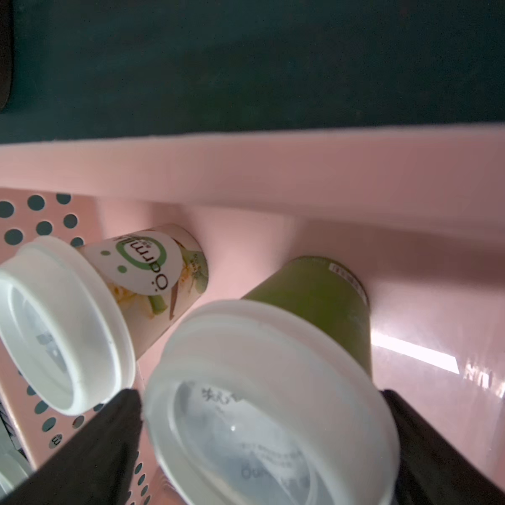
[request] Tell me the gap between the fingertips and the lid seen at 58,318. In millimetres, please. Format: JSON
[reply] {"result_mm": 71}
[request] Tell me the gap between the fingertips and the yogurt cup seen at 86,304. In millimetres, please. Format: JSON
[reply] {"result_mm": 66}
